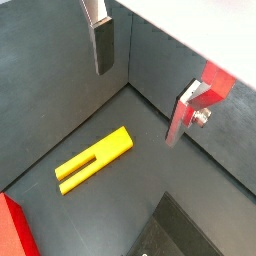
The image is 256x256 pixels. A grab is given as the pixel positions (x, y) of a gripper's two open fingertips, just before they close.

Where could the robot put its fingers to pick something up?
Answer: [[90, 145], [103, 176]]

